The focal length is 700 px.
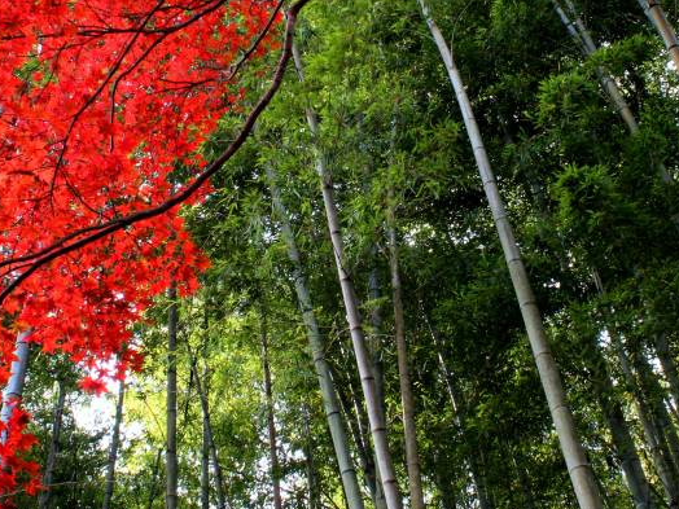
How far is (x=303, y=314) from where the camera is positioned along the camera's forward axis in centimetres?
465

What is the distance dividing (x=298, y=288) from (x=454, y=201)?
68.4 inches

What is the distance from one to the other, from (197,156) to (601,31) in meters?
3.54

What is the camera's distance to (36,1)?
8.40ft

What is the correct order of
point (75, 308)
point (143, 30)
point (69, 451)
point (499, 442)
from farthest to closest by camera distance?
point (69, 451) → point (499, 442) → point (75, 308) → point (143, 30)

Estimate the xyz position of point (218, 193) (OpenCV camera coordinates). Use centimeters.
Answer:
(-94, -48, 543)

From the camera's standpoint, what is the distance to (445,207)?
18.9 ft

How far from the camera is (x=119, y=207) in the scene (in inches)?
112

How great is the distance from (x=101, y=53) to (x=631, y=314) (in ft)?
10.6

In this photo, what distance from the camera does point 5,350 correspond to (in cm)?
291

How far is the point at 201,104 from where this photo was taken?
2.99 meters

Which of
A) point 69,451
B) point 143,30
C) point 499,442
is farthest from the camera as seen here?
point 69,451

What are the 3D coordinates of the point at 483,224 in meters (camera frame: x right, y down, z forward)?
(1.19, -0.25, 5.77)

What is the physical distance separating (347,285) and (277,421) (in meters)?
3.67

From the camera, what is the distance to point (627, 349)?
4350 millimetres

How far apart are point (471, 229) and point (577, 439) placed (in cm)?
325

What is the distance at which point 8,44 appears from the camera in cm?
266

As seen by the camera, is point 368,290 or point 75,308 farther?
point 368,290

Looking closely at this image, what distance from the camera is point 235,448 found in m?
7.27

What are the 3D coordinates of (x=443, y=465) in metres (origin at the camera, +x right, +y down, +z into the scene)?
(0.73, 1.47, 4.99)

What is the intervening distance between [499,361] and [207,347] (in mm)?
2195

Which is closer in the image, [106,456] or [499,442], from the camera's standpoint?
[499,442]

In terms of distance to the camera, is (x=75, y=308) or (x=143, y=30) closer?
(x=143, y=30)
